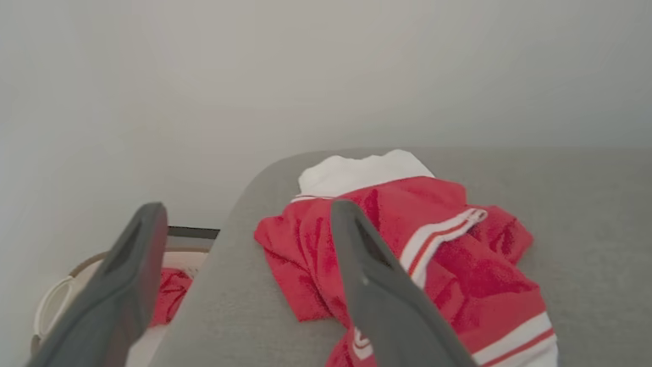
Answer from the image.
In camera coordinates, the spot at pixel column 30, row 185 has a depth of 562 mm.
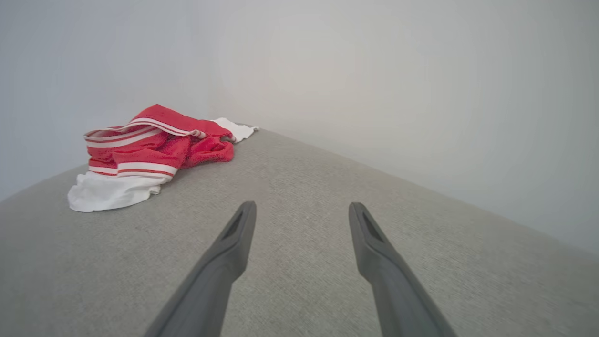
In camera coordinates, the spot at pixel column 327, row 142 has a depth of 650 mm.
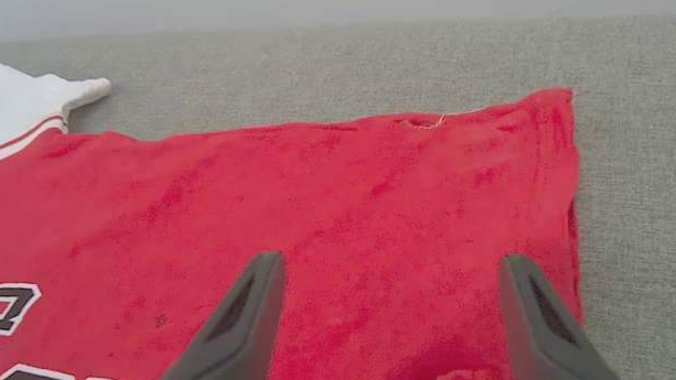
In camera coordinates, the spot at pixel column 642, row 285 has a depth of 184 mm.
